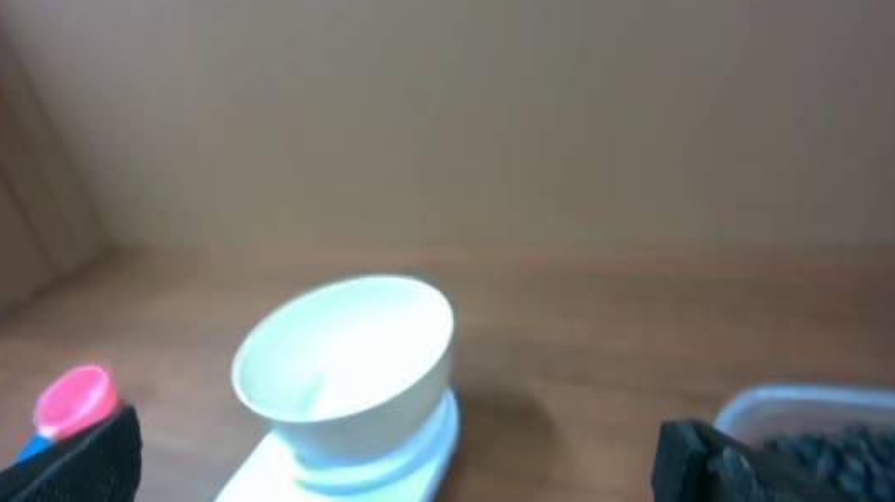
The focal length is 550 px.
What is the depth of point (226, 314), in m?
0.706
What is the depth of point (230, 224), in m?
0.894
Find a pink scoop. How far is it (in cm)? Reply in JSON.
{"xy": [78, 401], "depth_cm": 57.0}
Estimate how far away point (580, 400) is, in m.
0.438
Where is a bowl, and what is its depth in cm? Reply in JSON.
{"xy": [339, 373], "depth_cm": 47.3}
